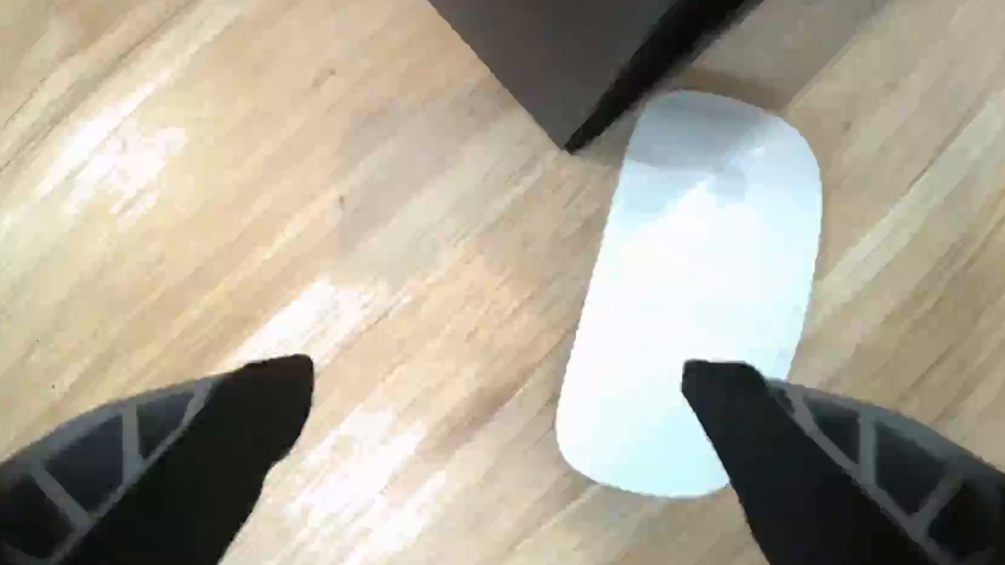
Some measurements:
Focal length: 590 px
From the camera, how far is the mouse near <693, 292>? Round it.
6 in

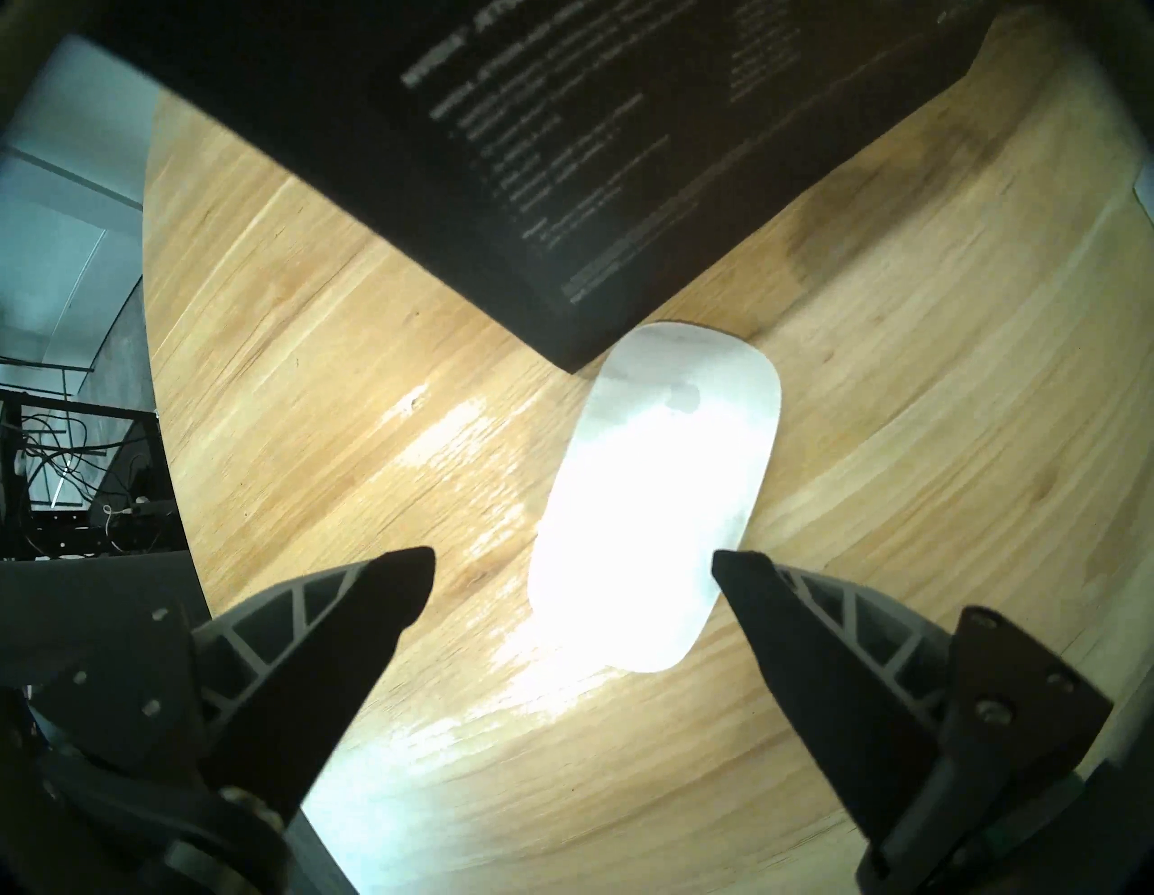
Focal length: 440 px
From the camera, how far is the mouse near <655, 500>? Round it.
5 in

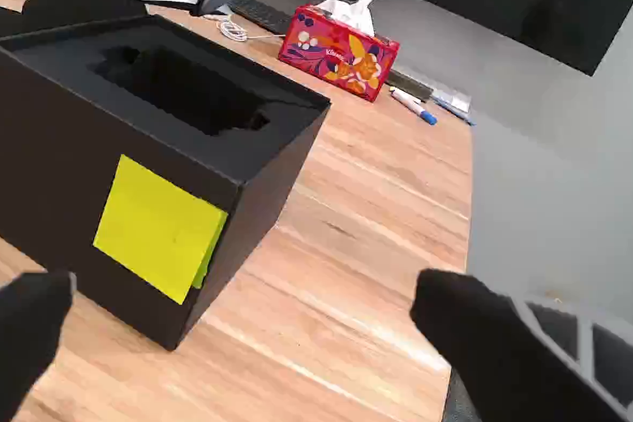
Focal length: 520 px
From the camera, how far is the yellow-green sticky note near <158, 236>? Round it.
14 in

